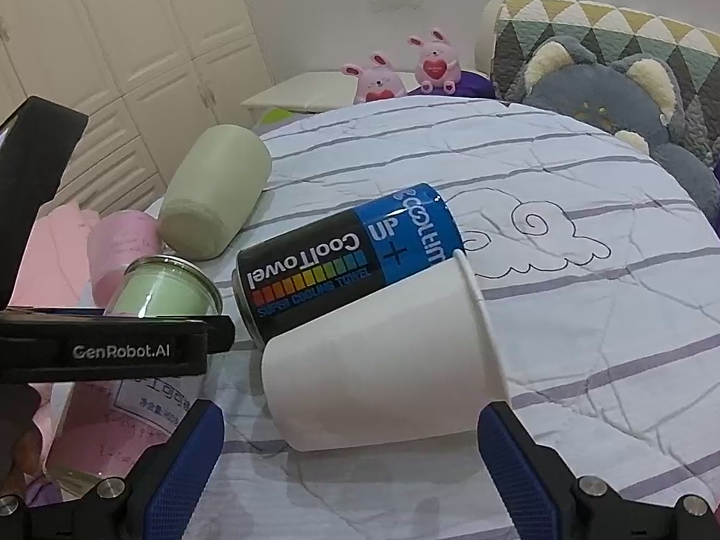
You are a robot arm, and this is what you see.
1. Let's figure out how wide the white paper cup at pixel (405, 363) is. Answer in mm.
57 millimetres.
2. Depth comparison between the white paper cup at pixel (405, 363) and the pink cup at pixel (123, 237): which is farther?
The pink cup.
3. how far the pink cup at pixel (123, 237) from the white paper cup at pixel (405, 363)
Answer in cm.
23.6 centimetres.
